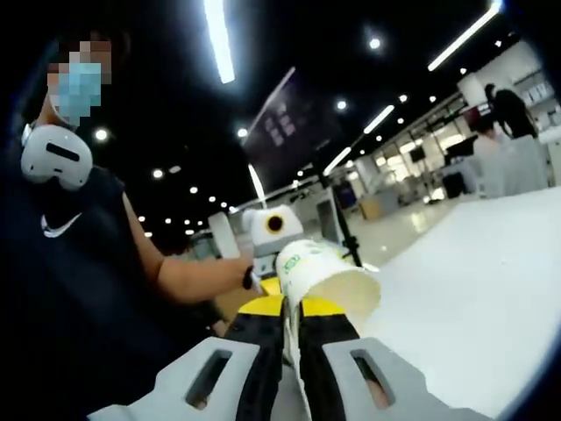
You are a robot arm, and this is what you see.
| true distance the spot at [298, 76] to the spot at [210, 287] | 72.2 cm |
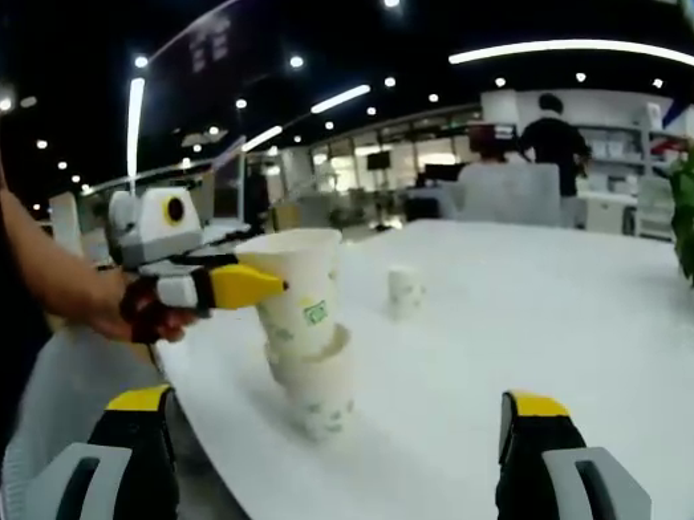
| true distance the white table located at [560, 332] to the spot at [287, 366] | 37.3 cm |
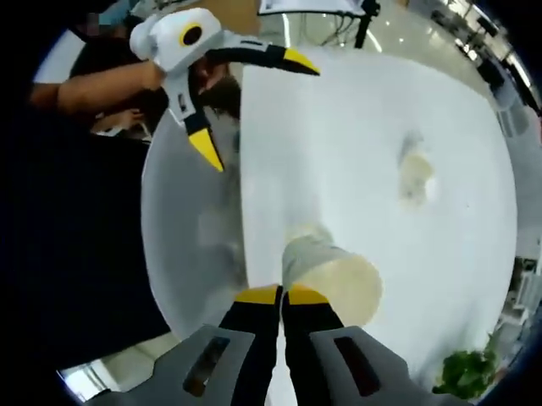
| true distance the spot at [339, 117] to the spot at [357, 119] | 4.4 cm |
